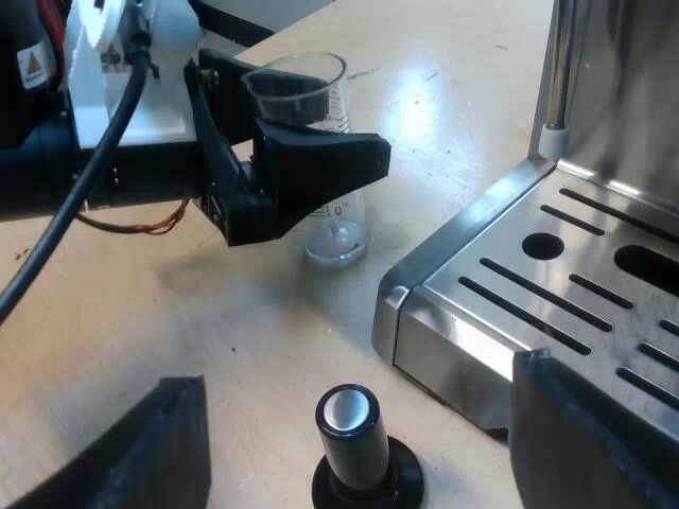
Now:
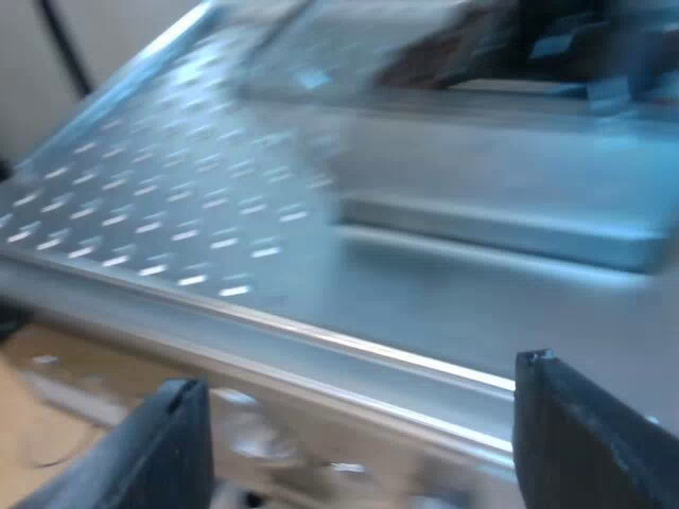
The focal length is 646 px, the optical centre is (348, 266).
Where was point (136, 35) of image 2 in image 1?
out of view
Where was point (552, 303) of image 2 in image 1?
out of view
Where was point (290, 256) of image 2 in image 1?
out of view
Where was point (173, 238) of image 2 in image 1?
out of view
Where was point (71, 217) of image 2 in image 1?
out of view
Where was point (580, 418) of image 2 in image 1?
on the gripper
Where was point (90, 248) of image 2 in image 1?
out of view
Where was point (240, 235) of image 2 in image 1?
out of view
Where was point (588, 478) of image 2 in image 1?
on the gripper
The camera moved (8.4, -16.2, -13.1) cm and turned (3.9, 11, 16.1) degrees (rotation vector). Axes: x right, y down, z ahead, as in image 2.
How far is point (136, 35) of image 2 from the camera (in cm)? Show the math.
Same point in image 1: out of view, so can't triangulate
Depth by eye ≈ 144.7 cm
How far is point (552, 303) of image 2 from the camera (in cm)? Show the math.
Same point in image 1: out of view, so can't triangulate
Depth by eye ≈ 17.3 cm
